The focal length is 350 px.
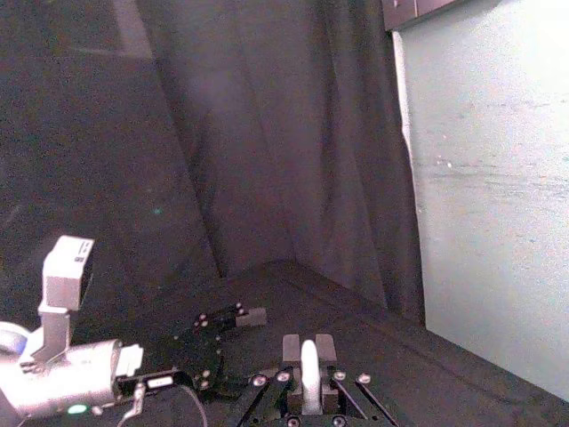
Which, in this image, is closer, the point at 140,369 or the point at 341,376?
the point at 341,376

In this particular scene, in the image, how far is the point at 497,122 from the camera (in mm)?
634

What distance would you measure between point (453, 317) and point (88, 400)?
792 mm

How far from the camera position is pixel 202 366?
0.331 meters

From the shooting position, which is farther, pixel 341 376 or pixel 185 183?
pixel 185 183

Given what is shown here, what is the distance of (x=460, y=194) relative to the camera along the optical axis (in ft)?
2.425

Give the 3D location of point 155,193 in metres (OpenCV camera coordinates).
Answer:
(-0.269, -0.043, 0.731)

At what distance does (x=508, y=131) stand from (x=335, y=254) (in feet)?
1.495

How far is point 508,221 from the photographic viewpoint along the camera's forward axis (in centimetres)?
66.1

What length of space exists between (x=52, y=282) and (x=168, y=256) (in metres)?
0.529

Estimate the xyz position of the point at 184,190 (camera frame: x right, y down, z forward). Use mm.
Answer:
(-215, -50, 758)

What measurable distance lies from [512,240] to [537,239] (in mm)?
45

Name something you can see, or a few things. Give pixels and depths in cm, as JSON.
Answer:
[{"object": "spoon handle", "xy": [308, 374], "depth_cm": 13.7}]

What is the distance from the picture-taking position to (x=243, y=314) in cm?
39.3

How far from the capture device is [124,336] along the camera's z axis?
67.6 centimetres

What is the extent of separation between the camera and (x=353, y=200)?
0.853m

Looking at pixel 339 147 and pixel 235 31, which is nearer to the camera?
pixel 235 31

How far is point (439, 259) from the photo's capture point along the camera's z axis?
0.831 m
